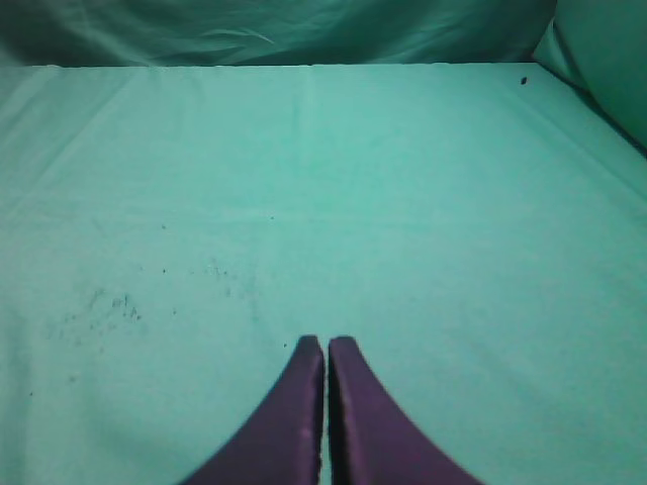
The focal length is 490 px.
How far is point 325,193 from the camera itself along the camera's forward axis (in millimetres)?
430

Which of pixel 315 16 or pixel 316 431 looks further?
pixel 315 16

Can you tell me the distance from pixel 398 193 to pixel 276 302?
0.516ft

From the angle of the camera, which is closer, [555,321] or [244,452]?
[244,452]

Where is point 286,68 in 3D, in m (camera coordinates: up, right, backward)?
(0.210, -0.053, -0.668)

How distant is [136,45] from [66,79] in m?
0.108

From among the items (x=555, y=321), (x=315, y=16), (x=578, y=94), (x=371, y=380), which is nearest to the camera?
(x=371, y=380)

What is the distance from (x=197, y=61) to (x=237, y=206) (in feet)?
1.255

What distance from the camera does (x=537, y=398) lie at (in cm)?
26.7

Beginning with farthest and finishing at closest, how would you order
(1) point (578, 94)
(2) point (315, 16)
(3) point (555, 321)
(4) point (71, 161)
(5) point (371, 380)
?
(2) point (315, 16), (1) point (578, 94), (4) point (71, 161), (3) point (555, 321), (5) point (371, 380)

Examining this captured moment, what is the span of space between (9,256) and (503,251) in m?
0.366

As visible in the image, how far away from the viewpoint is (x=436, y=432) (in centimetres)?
25.4

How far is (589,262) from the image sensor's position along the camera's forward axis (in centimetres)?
35.0

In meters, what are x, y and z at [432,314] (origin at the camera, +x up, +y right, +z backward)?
(-0.057, 0.068, -0.316)

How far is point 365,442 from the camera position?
0.073 m

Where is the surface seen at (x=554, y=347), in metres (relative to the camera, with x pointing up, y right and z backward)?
(-0.072, 0.134, -0.293)

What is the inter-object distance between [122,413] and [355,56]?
0.556 metres

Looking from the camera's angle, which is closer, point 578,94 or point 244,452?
point 244,452

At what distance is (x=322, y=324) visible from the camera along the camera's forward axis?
0.312m

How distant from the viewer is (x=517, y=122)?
52.1cm

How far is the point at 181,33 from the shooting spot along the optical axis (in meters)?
0.693

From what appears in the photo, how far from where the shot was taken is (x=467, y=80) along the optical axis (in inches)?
24.17

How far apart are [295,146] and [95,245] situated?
209mm
